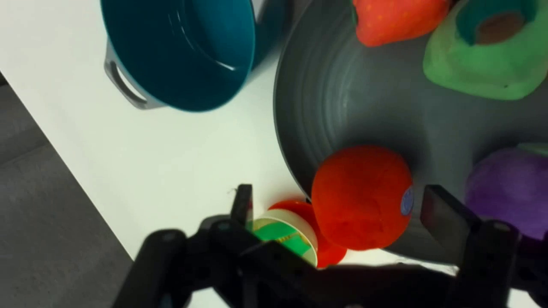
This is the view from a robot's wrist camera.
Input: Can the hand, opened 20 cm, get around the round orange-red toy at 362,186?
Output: Yes.
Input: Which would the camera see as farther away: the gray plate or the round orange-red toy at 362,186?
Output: I think the gray plate.
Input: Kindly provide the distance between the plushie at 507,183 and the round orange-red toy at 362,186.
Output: About 8.7 cm apart.
